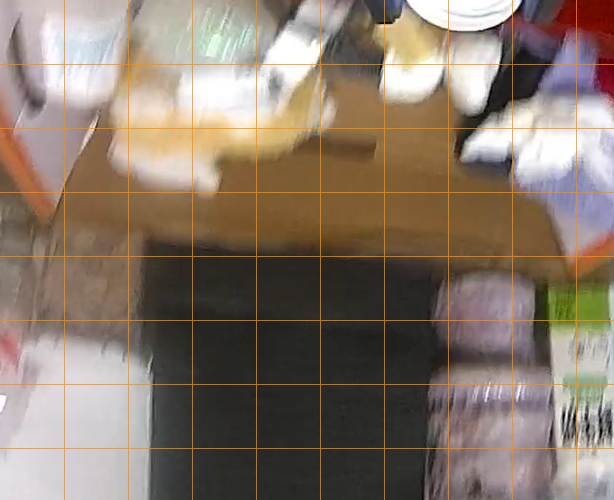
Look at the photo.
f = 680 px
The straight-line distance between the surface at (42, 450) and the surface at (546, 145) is 22.8 inches.
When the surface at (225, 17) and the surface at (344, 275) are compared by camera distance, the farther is the surface at (344, 275).
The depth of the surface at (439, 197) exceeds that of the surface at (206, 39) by 7.3 inches.
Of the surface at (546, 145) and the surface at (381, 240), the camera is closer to the surface at (546, 145).
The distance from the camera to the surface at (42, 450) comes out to 25.3 inches.
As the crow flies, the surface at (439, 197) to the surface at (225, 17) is 9.1 inches.
